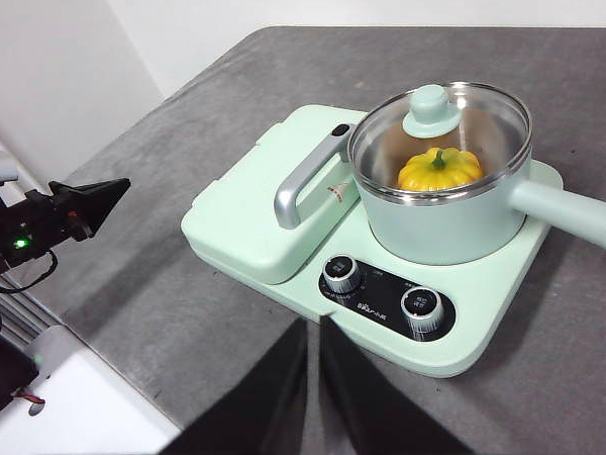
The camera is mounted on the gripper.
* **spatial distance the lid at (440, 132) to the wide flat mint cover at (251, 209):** 0.218 m
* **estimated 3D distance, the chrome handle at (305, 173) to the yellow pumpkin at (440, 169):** 0.131 m
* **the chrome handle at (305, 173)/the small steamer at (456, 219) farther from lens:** the chrome handle
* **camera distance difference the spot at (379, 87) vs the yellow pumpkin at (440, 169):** 0.334 m
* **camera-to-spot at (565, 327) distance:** 0.397 m
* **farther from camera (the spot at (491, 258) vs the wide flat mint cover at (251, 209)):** the wide flat mint cover at (251, 209)
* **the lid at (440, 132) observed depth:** 0.382 m
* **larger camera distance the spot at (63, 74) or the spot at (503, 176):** the spot at (63, 74)
